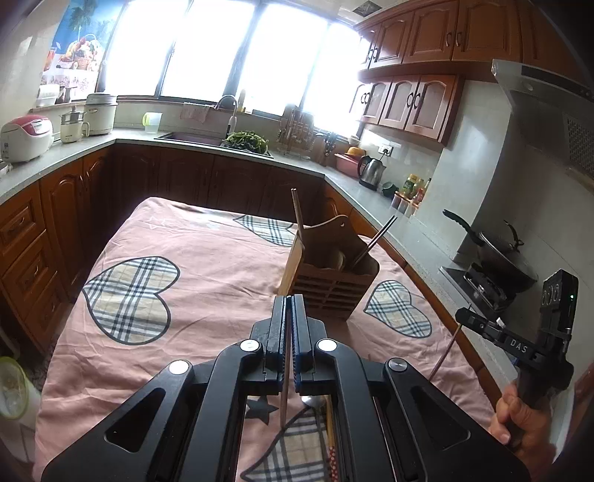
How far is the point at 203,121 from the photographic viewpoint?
61.56 inches

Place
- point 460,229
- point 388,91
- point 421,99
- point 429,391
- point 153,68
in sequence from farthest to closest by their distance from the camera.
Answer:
point 153,68 → point 388,91 → point 421,99 → point 460,229 → point 429,391

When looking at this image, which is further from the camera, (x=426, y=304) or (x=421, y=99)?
(x=421, y=99)

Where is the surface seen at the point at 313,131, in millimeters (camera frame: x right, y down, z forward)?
(218, -883, 1651)

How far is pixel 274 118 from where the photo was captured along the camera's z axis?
1755mm

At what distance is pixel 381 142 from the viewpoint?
5.686 ft

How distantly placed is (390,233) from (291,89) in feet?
5.521

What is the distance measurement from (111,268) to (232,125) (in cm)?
153.0

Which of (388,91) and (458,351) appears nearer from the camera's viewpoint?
(458,351)

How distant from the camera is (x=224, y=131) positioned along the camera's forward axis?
163.9 cm

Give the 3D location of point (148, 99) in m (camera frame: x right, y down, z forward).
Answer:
(-1.214, -1.274, 1.453)

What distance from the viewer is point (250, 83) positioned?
65.01 inches

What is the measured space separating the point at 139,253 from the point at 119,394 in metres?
0.293

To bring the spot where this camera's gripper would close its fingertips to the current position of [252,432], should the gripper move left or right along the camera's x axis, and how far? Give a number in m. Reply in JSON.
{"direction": "left", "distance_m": 0.040}

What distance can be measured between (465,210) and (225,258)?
0.965 metres

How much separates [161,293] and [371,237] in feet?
2.735

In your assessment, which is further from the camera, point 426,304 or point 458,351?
point 426,304

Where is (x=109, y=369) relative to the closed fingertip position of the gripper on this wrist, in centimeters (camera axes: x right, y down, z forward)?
(-22.6, 12.8, 6.4)

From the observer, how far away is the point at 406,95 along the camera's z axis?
41.77 inches

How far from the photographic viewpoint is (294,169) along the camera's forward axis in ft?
4.597

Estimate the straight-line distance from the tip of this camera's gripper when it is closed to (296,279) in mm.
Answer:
231

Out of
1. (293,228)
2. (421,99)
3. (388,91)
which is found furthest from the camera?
(388,91)

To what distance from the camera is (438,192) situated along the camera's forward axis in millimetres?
918

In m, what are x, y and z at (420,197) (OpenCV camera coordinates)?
(0.798, -0.273, 1.178)

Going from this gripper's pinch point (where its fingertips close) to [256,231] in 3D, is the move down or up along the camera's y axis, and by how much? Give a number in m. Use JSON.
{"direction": "up", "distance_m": 0.067}

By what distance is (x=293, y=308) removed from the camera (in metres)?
0.111

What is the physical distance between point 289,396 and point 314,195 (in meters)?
1.371
